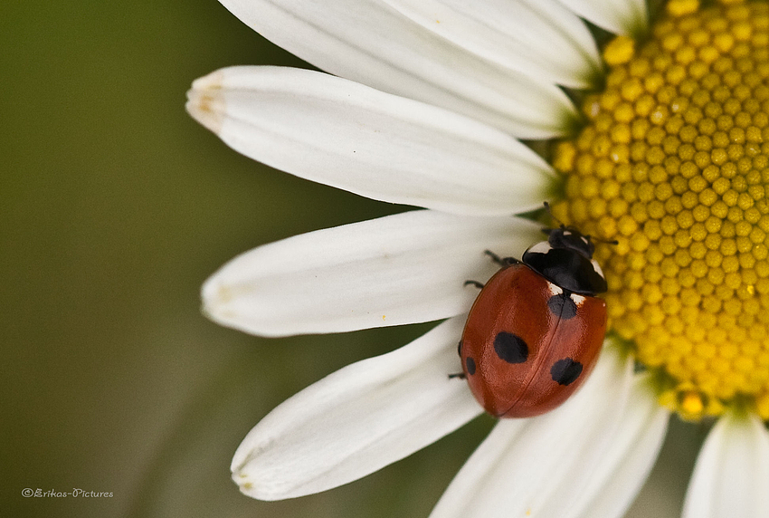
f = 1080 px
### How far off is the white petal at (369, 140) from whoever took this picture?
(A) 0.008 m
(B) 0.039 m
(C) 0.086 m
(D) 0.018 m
B

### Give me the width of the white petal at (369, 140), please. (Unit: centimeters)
0.4 cm

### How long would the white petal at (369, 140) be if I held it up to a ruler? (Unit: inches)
0.5 in

